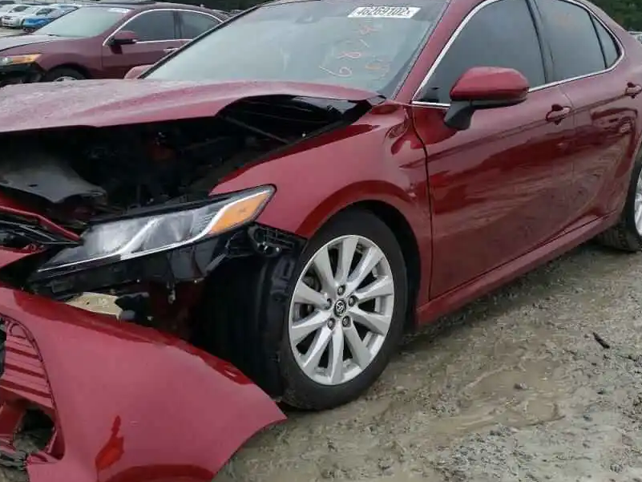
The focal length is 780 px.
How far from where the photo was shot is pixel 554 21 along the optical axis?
4.08 m

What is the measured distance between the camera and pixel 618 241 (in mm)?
4785

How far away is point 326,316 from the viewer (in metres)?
2.70

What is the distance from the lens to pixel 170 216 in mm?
2301

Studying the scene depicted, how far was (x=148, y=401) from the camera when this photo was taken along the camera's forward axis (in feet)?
6.58

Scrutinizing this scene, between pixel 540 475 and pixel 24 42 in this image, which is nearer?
pixel 540 475

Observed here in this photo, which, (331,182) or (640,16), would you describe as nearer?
(331,182)

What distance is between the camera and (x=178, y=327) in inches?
99.2

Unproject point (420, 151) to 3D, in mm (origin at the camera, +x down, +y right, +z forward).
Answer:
(-342, 376, 2982)

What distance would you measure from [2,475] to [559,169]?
274 cm

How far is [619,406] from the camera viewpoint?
303cm

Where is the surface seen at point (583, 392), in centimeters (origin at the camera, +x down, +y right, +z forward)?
(58, 101, 313)

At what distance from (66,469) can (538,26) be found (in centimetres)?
310

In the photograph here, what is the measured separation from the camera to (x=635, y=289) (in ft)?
14.1

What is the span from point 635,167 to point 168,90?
3003 mm

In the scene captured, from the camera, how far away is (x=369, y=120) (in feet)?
9.40

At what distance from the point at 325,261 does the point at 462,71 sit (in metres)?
1.18

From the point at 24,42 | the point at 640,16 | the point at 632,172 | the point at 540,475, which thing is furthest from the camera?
the point at 640,16

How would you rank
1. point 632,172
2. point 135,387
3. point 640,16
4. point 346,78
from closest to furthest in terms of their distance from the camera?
1. point 135,387
2. point 346,78
3. point 632,172
4. point 640,16

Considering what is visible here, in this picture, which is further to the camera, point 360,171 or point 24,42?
point 24,42

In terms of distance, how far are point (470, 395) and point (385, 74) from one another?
131cm

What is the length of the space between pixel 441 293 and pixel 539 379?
0.52 metres

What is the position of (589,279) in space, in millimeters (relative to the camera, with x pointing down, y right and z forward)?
(210, 1486, 4454)
